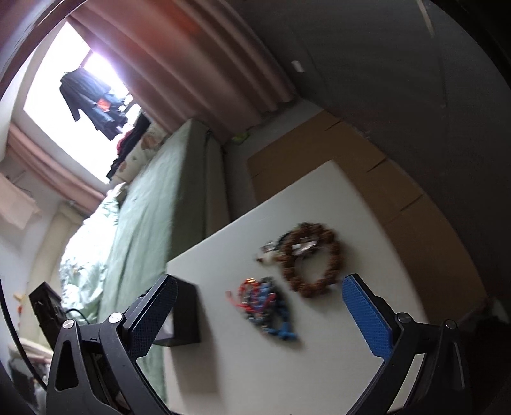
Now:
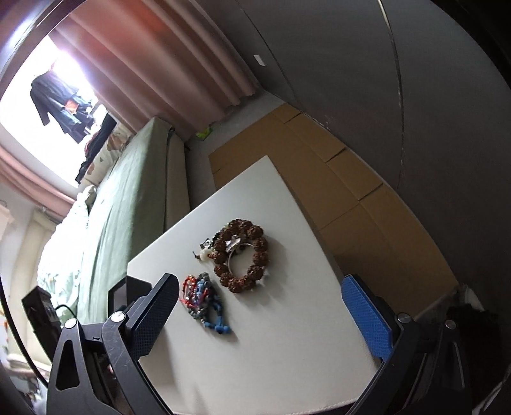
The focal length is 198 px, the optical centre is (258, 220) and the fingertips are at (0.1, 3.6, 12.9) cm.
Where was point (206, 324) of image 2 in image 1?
[270, 330]
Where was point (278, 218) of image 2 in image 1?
[351, 223]
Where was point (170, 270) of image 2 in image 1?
[219, 272]
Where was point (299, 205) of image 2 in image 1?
[372, 209]
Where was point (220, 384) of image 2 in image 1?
[277, 394]
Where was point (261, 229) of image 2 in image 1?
[334, 233]
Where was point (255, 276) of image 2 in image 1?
[329, 280]
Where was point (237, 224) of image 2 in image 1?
[308, 227]
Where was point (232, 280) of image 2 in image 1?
[304, 284]
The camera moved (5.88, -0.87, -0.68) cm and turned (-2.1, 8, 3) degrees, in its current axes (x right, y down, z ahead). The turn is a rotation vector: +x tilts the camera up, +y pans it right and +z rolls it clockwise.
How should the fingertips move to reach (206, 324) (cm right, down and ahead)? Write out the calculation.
Match in image 1: (270, 330)
Lens distortion: too large to triangulate
Depth ≈ 22.6 cm
Right of the camera ≈ -6.7 cm
Down from the camera ≈ 13.7 cm
Offset = (right, down, depth) − fingertips = (-6.7, 13.7, 22.6) − (0.1, 3.6, 12.9) = (-6.8, 10.1, 9.7) cm
If I closed now, would that point be between the fingertips? no
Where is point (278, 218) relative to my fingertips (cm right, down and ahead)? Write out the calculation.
Match in image 1: (351, 223)
Lens distortion: too large to triangulate
Depth ≈ 25.4 cm
Right of the camera = (x − centre x) × depth / focal length = (278 − 258) × 25.4 / 198 = 2.6 cm
Down from the camera = (y − centre y) × depth / focal length = (218 − 220) × 25.4 / 198 = -0.3 cm
Offset = (right, down, depth) − fingertips = (2.6, -0.3, 25.4) − (0.1, 3.6, 12.9) = (2.5, -3.9, 12.5) cm
If I closed now, would that point be between the fingertips? no
